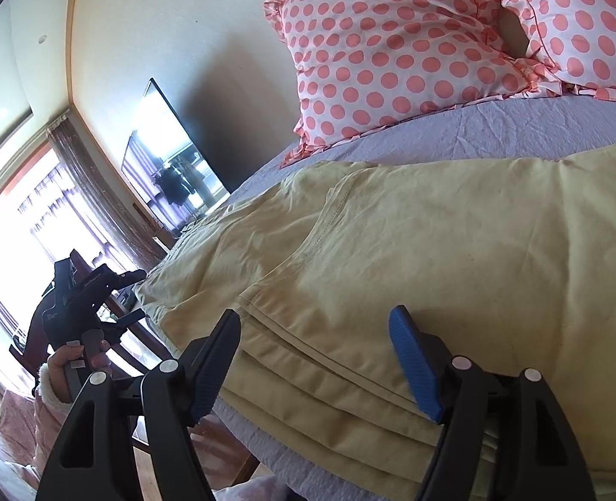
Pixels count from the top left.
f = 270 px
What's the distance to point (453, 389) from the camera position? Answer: The estimated depth of point (453, 389) from the camera is 6.4cm.
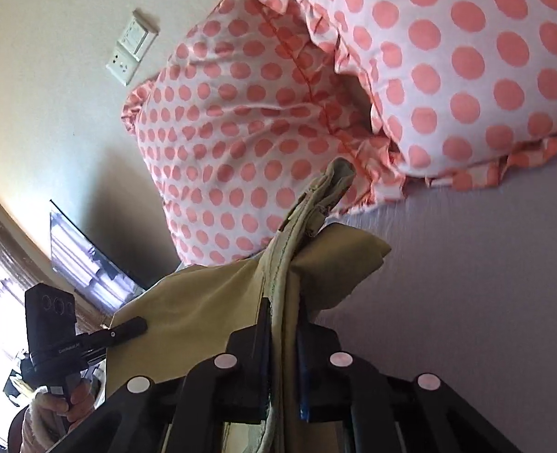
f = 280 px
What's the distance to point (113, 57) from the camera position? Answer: The estimated depth of point (113, 57) from the camera is 48.7cm.
